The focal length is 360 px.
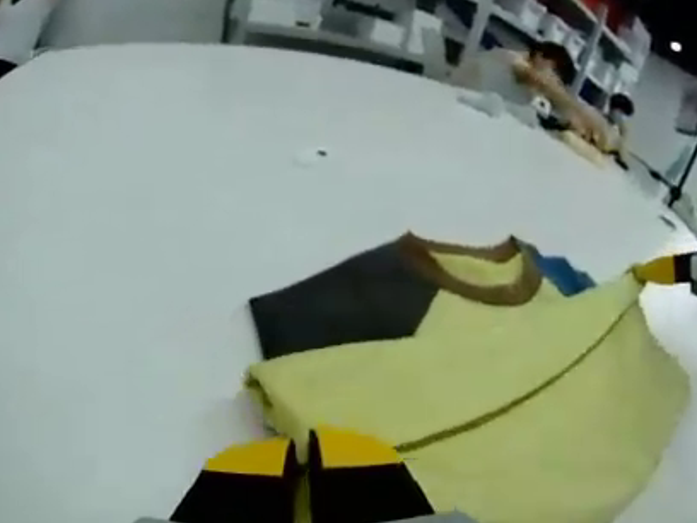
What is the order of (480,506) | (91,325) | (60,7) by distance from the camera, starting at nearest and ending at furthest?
(480,506), (91,325), (60,7)

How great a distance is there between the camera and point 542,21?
222.1cm

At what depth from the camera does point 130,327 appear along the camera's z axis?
146 millimetres

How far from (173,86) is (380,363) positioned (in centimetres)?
44.4

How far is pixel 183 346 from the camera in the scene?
0.489ft

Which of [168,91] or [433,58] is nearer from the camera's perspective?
[168,91]

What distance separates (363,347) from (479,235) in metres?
0.197

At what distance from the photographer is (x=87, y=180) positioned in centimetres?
21.4

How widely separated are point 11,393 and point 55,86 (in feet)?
1.574

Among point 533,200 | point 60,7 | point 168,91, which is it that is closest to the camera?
point 168,91

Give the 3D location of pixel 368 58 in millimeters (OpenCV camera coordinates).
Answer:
(186, -1476, 2376)

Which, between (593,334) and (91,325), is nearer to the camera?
(91,325)

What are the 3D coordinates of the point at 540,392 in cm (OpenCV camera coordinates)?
(10.5, 6.8, 16.6)

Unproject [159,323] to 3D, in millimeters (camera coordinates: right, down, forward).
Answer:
(-88, 30, 153)

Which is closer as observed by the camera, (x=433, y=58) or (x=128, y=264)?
(x=128, y=264)

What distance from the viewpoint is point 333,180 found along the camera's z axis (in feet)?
0.988

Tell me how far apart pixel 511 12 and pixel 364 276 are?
3049 mm

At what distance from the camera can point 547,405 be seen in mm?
159

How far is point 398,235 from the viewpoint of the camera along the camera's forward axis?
0.266m

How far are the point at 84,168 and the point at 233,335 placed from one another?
0.197 metres

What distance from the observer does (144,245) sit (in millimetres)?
186

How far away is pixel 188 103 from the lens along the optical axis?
1.188 ft

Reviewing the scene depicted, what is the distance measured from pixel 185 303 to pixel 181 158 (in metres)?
0.156
